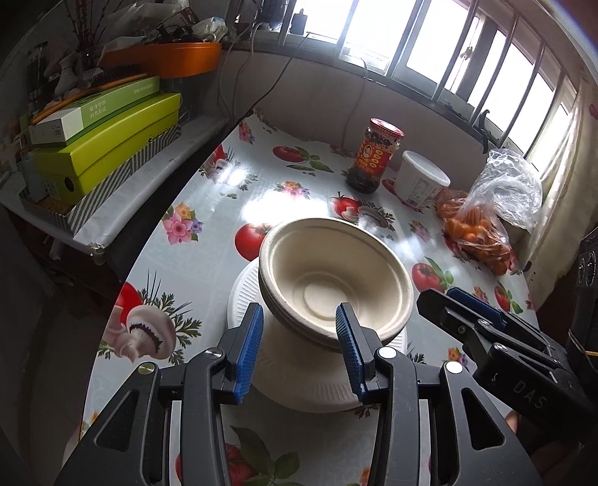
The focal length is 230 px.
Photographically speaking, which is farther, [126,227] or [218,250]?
[126,227]

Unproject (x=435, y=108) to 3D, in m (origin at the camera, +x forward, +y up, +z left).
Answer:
(0.444, 0.381, -0.372)

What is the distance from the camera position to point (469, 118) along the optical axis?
1.455 feet

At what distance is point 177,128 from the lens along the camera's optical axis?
1.275ft

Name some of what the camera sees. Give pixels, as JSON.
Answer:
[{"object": "windows", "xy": [430, 49]}]

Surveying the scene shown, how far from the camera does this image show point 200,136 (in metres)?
0.43

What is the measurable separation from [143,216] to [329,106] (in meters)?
0.49

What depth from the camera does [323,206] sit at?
1.150 ft

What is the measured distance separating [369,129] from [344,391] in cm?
38.0

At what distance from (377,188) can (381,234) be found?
14.9 cm

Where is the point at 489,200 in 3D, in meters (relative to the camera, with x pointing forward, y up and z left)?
(0.340, 0.104, -0.393)

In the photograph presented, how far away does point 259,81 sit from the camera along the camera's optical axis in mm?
457

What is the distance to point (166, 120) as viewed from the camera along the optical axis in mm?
338

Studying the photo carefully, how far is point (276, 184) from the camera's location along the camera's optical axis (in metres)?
0.36

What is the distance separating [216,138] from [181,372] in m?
0.57

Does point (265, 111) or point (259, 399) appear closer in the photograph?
point (259, 399)

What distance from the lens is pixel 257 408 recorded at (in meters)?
0.16

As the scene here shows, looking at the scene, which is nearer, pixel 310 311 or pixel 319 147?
pixel 310 311
